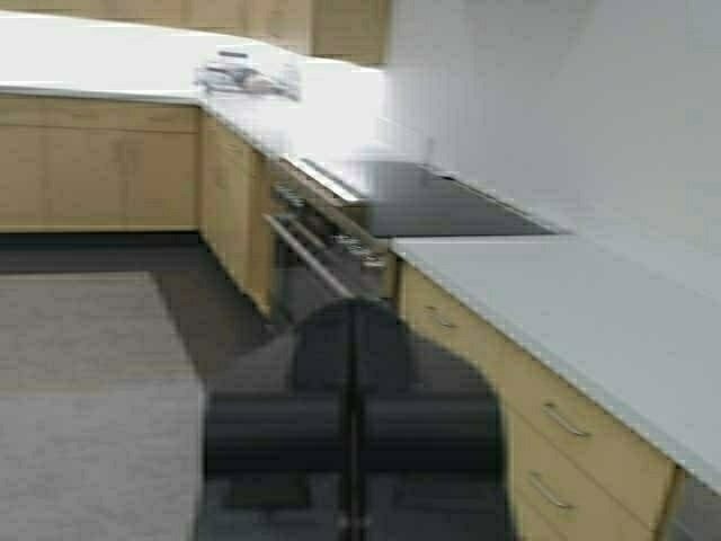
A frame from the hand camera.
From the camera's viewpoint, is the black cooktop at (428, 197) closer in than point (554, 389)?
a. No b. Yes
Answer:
a
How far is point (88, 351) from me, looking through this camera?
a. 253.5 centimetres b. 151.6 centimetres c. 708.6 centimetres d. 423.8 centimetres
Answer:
a
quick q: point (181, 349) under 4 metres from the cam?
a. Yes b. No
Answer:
a
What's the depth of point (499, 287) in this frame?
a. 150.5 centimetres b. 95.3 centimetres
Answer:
a
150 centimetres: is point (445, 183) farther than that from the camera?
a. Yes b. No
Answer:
a
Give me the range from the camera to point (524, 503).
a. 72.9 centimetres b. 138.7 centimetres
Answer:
b
